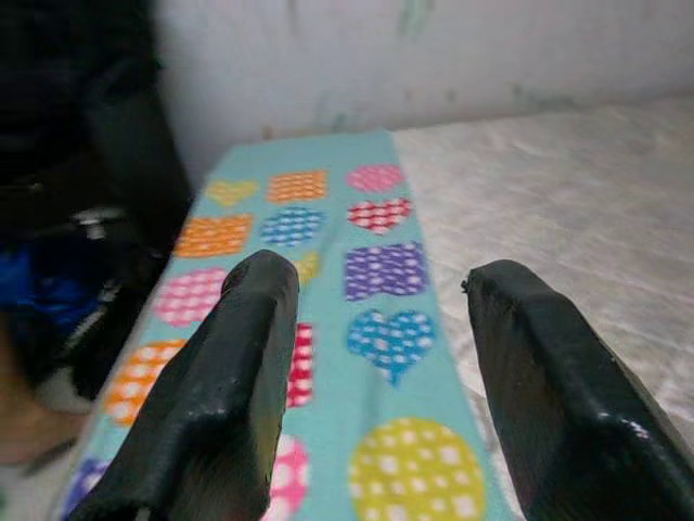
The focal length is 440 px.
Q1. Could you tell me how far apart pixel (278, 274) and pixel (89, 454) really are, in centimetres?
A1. 54.4 cm.

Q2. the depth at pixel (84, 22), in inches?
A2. 32.8 in.

